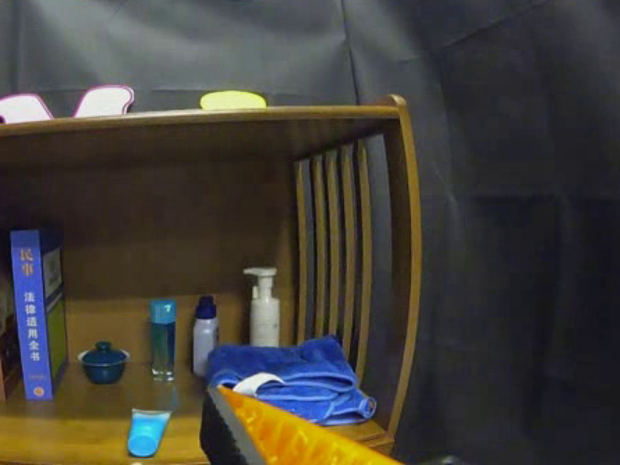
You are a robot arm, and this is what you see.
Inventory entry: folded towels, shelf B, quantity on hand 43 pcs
Figure out whether the light-blue tube at (146, 430) or the spot at pixel (84, 74) is nearer the camera. The light-blue tube at (146, 430).
So how far away from us is the blue towel at (293, 380) in this picture, in meters? Roughly is fine. 0.49 m.
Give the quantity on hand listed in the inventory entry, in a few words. 43 pcs
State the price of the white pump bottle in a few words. Can't tell from the photo
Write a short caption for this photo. Toiletries and a book on a wooden shelf
Can you tell how far the small dark bowl at (99, 368) is from the camera, in meters? Roughly is fine. 0.56 m.
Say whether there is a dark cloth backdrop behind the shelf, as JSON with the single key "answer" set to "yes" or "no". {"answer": "yes"}
